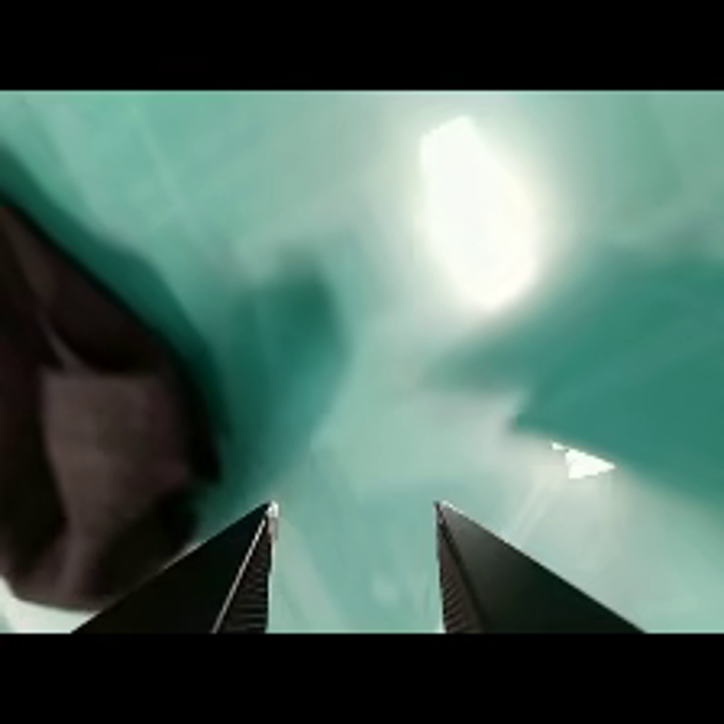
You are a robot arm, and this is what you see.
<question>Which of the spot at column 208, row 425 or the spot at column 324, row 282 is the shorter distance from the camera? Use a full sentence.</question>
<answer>The nearer to the camera, of the spot at column 208, row 425 and the spot at column 324, row 282, is the spot at column 324, row 282.</answer>
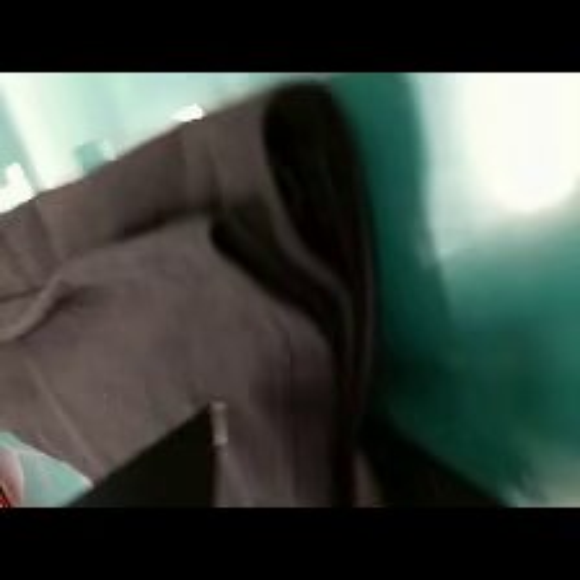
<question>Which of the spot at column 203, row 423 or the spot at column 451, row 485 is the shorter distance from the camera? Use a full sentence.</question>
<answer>The nearer to the camera, of the spot at column 203, row 423 and the spot at column 451, row 485, is the spot at column 451, row 485.</answer>
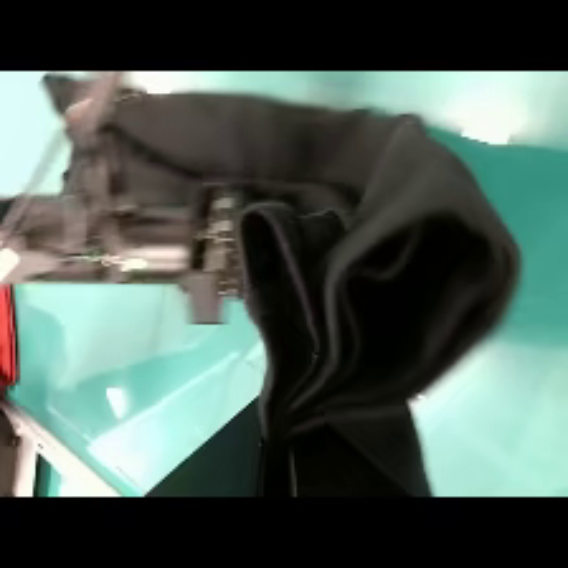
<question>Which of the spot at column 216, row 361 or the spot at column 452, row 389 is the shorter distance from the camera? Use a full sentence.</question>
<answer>The nearer to the camera, of the spot at column 216, row 361 and the spot at column 452, row 389, is the spot at column 452, row 389.</answer>
